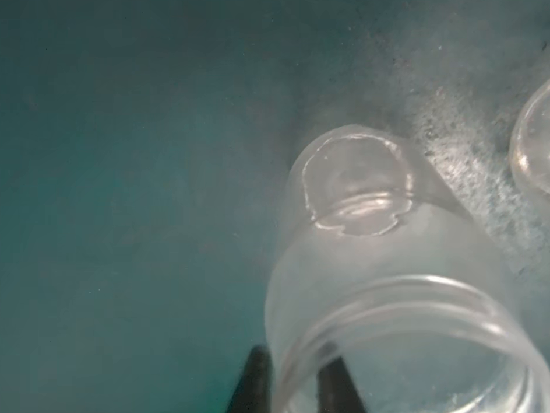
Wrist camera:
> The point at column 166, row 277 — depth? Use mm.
252
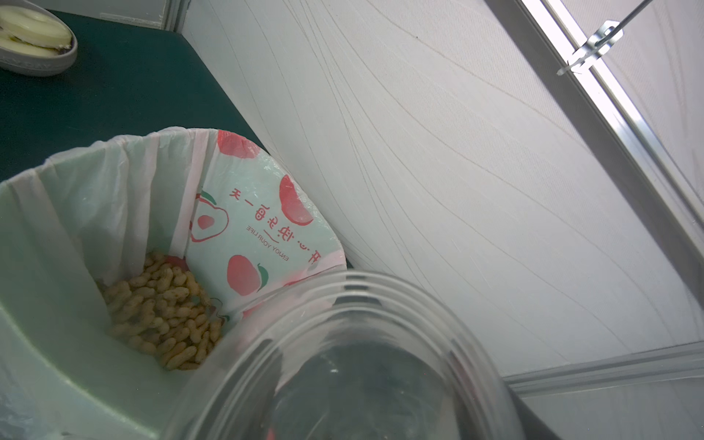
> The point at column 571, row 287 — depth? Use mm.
473
